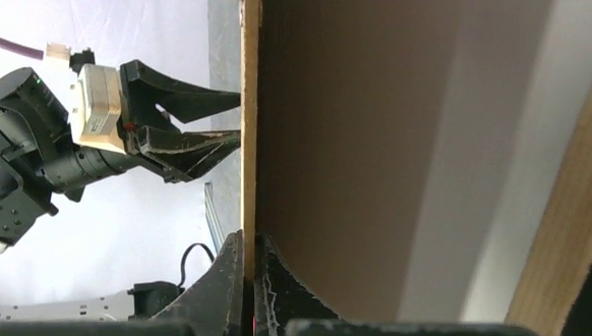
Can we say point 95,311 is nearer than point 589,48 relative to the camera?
No

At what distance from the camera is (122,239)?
2.910 feet

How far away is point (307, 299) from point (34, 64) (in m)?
0.725

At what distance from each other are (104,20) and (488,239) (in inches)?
28.01

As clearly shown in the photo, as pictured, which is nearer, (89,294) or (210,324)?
(210,324)

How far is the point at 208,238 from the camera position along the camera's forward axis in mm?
956

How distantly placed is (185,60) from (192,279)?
50.1cm

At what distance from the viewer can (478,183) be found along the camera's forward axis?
0.157 m

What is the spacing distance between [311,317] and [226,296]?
0.019 m

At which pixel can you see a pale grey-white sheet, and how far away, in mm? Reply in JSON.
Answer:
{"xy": [528, 99], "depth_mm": 135}

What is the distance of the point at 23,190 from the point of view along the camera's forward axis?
0.382 m

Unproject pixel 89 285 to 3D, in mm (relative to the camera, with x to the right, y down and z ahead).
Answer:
(-452, 256, 909)

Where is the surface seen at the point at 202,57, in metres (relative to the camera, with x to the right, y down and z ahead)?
(-0.166, -0.195, 0.779)

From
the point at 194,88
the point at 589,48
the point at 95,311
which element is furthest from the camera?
the point at 95,311

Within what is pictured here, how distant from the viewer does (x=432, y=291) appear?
186 mm

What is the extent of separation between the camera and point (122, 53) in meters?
0.728

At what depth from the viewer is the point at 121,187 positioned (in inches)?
33.05

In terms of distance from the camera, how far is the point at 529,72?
0.437ft
